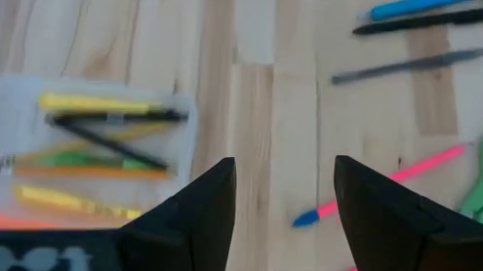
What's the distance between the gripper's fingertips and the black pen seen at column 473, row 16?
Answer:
12.5 inches
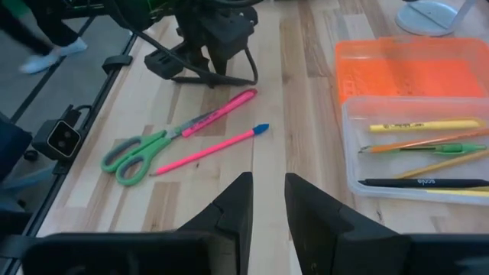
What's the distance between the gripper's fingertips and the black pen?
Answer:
9.1 inches
